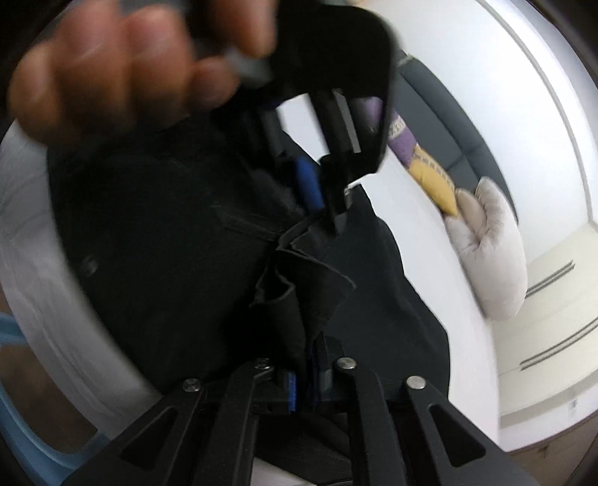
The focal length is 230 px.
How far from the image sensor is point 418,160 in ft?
3.60

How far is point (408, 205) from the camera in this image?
23.93 inches

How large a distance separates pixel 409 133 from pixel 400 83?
70.4 centimetres

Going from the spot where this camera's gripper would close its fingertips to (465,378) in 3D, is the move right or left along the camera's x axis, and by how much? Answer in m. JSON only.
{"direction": "right", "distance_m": 0.400}

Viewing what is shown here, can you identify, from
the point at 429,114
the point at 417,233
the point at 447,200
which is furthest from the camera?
the point at 429,114

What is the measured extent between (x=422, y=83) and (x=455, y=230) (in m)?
1.25

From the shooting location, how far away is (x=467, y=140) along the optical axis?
130.1 cm

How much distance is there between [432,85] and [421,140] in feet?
1.70

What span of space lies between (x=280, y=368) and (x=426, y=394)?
55 mm

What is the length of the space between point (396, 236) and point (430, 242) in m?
0.31

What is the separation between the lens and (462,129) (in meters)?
1.27

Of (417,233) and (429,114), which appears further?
(429,114)

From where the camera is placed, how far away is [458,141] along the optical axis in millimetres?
1341

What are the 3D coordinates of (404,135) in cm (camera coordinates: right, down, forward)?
(58.9, -67.7, 104.0)

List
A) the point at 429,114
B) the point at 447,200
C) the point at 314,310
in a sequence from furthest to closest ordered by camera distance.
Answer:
the point at 429,114 → the point at 447,200 → the point at 314,310

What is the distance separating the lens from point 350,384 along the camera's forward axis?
0.07 meters

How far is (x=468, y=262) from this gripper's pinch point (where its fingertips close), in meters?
1.07

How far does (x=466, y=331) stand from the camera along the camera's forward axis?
21.02 inches

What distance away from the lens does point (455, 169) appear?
1.48 meters

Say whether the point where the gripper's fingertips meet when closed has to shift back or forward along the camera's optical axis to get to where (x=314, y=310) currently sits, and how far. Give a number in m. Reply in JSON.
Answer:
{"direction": "back", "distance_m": 0.036}

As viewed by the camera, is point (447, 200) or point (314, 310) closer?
point (314, 310)

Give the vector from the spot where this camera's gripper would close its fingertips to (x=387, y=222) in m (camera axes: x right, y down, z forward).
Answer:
(0.160, -0.100, 0.264)

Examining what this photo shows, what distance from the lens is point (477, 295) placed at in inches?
34.70

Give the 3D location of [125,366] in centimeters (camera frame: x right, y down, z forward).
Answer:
(-8.1, 5.1, 7.5)

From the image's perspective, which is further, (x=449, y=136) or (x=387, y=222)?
(x=449, y=136)

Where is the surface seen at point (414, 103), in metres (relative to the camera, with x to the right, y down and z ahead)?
(0.911, -1.214, 1.332)
